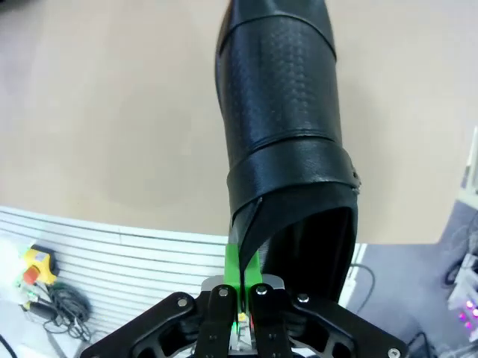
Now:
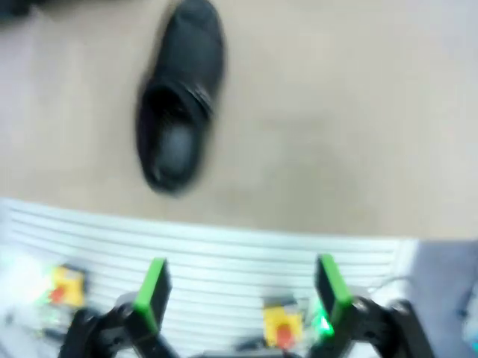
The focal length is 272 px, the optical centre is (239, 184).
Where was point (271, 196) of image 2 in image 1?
[179, 199]
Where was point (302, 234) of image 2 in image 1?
[215, 235]
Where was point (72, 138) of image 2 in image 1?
[9, 148]
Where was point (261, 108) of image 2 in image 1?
[159, 112]
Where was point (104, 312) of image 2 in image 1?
[73, 286]
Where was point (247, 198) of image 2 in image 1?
[156, 201]
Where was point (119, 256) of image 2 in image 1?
[77, 238]
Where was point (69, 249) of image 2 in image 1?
[36, 232]
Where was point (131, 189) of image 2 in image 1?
[60, 192]
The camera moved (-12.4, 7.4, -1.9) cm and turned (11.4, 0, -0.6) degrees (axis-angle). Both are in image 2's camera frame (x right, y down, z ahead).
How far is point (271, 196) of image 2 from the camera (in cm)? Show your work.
In image 1: (179, 199)
Lens distortion: small
Without the rotation = (179, 199) rotated by (-11.4, 0, 0.6) degrees = (177, 254)
Shift in x = 177 - 271 = -94 px
Pixels from centre = 177 - 239 = -62 px
Depth = (focal length * move right - pixels from centre * move ahead) / shift = (272 * (-12.4) - (-62) * (-1.9)) / (-94) = (-3372.8 - 117.8) / (-94) = -3490.6 / (-94) = 37.1 cm
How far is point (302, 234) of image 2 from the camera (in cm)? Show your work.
In image 1: (215, 235)
Lens distortion: small
Without the rotation = (215, 235) rotated by (-11.4, 0, 0.6) degrees = (213, 294)
Shift in x = 213 - 302 = -89 px
Pixels from centre = 213 - 239 = -26 px
Depth = (focal length * move right - pixels from centre * move ahead) / shift = (272 * (-12.4) - (-26) * (-1.9)) / (-89) = (-3372.8 - 49.4) / (-89) = -3422.2 / (-89) = 38.5 cm
